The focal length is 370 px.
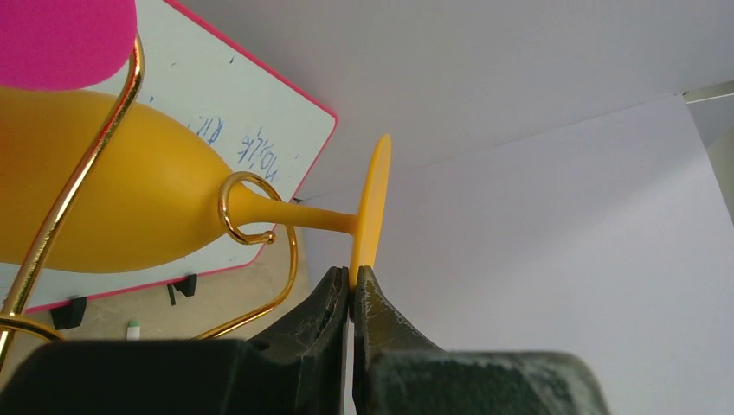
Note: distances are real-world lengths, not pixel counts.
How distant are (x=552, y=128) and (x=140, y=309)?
0.861 m

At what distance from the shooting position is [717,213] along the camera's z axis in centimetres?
76.0

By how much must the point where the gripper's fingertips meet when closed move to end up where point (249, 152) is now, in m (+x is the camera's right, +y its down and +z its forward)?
(-0.145, -0.098, 0.313)

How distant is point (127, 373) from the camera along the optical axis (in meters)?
0.031

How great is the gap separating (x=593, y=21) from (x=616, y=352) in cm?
65.0

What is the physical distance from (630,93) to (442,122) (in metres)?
0.399

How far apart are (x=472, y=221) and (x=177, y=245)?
80.2cm

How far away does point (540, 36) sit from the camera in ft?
1.690

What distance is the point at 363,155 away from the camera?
797mm

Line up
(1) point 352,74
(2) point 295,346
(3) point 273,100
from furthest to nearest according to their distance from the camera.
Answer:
(1) point 352,74 → (3) point 273,100 → (2) point 295,346

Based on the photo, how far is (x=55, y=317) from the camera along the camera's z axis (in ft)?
1.176

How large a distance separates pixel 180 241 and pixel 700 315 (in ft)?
3.183

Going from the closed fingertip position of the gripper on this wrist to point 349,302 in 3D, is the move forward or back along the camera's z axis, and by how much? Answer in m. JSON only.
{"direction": "back", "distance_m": 0.035}

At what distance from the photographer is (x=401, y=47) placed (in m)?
0.484

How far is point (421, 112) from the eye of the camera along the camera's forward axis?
2.179ft

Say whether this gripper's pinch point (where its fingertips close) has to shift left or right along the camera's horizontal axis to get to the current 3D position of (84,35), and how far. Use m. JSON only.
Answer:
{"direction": "left", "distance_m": 0.057}

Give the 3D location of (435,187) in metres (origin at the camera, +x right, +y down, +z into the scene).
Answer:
(0.157, -0.059, 0.923)

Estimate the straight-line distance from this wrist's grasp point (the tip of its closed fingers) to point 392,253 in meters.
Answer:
0.780

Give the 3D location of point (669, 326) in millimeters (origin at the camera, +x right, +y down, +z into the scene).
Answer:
(609, 236, 753)

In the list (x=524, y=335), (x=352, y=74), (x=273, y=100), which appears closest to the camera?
(x=273, y=100)

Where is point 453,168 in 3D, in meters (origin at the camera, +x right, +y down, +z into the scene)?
(0.199, -0.106, 0.919)

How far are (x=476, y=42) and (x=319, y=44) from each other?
0.213 meters

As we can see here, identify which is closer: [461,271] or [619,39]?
[619,39]

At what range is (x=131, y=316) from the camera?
17.68 inches

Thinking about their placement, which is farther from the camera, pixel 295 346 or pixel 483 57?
pixel 483 57

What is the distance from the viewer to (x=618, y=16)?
19.80 inches
